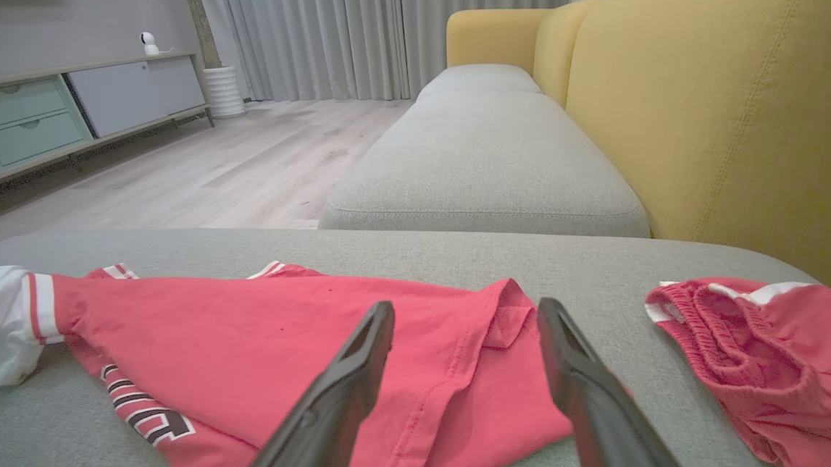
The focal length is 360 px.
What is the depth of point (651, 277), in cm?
32.9
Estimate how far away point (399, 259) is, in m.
0.35
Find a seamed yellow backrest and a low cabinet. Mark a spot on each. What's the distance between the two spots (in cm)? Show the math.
Seamed yellow backrest: at (757, 122), depth ≈ 42.4 cm
Low cabinet: at (84, 102), depth ≈ 168.8 cm
Offset across the image ≈ 237.1 cm
Depth offset = 168.8 - 42.4 = 126.4 cm
Straight-line distance = √(offset across the image² + depth offset²) = √(237.1² + 126.4²) = 268.7 cm
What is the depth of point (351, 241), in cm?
39.7
